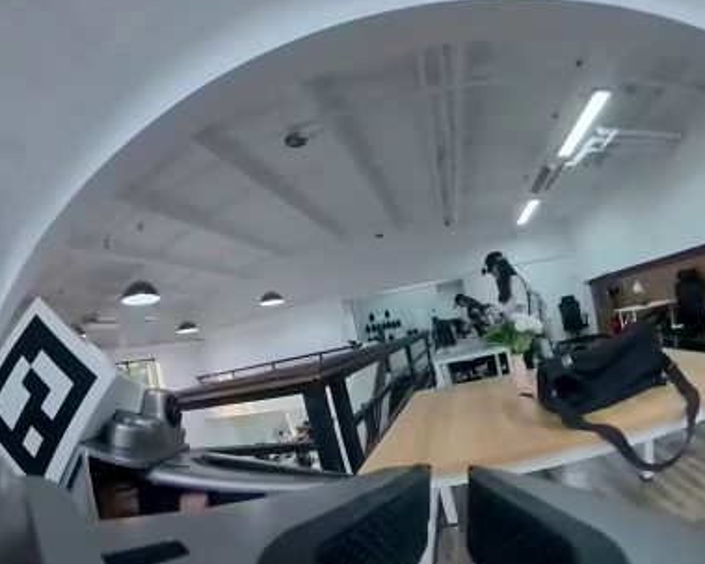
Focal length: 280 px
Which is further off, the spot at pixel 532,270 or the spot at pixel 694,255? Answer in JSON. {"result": "spot at pixel 532,270"}
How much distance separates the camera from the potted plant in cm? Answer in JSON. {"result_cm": 85}
